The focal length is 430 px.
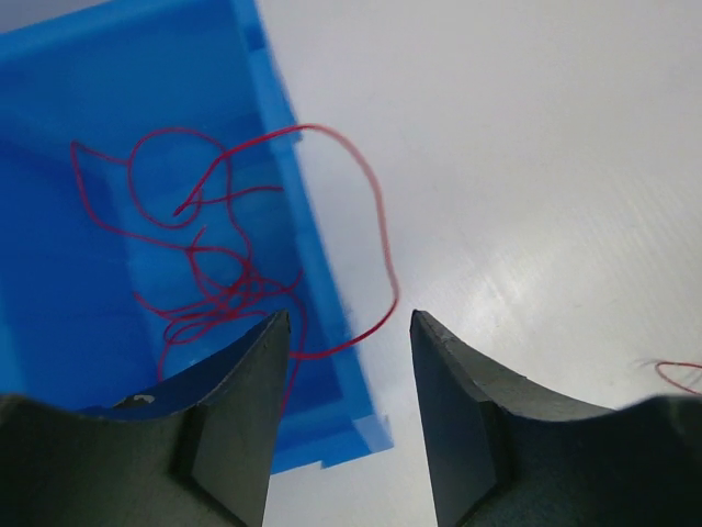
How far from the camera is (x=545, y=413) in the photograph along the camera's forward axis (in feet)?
0.209

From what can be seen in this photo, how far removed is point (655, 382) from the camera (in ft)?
0.897

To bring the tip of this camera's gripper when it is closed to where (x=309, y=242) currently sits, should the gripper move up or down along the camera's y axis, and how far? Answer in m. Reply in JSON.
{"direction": "up", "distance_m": 0.029}

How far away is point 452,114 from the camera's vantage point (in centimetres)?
28.7

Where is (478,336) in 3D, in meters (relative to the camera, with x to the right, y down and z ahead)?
(0.081, 0.043, 0.278)

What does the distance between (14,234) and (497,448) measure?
230 mm

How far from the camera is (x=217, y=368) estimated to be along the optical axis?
0.093m

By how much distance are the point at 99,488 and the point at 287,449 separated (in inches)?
7.93

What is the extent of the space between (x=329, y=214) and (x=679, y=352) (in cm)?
24.3

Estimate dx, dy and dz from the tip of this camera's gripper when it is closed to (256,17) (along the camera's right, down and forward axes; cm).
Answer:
(-4.0, -12.5, 3.2)

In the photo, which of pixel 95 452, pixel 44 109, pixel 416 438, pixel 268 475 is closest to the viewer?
pixel 95 452

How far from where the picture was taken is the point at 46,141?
0.778ft

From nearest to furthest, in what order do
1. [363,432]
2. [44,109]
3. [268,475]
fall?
[268,475], [363,432], [44,109]

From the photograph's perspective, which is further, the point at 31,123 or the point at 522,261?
the point at 522,261

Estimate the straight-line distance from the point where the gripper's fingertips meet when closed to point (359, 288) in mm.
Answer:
132

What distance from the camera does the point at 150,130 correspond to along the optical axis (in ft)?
0.905

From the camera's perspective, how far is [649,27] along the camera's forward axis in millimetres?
286

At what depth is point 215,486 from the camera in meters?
0.072

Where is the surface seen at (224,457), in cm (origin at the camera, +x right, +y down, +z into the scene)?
(-2.3, 3.3, 7.6)

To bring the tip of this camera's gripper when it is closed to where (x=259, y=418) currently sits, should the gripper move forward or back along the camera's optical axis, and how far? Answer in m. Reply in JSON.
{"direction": "back", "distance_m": 0.047}

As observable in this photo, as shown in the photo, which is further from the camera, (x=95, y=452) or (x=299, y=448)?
(x=299, y=448)

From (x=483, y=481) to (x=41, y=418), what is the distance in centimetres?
6.1

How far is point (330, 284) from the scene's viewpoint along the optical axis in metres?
0.176

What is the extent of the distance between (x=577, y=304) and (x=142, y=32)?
0.287 metres

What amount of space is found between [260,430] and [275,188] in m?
0.206

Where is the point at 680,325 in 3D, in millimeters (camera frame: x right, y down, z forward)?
(211, 36, 275)
